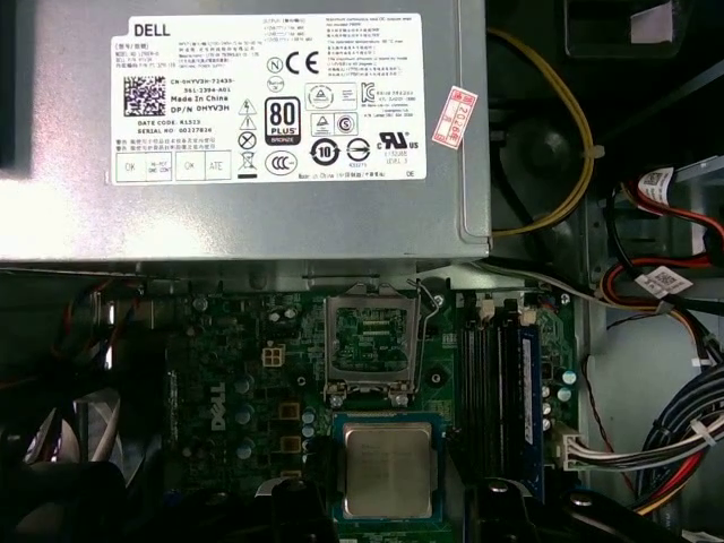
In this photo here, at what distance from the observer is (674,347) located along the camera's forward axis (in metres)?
0.270

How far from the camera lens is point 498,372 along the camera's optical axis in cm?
25.1

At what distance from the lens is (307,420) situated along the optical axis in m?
0.241

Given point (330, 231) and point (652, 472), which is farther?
point (652, 472)

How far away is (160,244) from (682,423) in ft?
0.755

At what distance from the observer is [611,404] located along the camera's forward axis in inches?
10.54

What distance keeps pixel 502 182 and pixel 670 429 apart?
0.152 metres

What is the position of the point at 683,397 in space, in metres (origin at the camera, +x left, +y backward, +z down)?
(-0.149, -0.204, 0.055)

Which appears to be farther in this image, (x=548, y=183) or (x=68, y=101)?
(x=548, y=183)

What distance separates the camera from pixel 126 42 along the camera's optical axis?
0.110m

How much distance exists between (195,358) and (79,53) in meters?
0.173

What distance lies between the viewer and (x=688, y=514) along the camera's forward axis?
270 millimetres

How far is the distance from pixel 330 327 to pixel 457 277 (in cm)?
7.9

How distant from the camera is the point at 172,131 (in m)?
0.110

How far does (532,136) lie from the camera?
0.268 metres

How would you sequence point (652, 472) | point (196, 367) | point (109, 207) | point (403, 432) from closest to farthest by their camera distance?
point (109, 207) → point (403, 432) → point (652, 472) → point (196, 367)

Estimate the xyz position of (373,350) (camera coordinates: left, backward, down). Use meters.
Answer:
(-0.008, -0.252, 0.041)

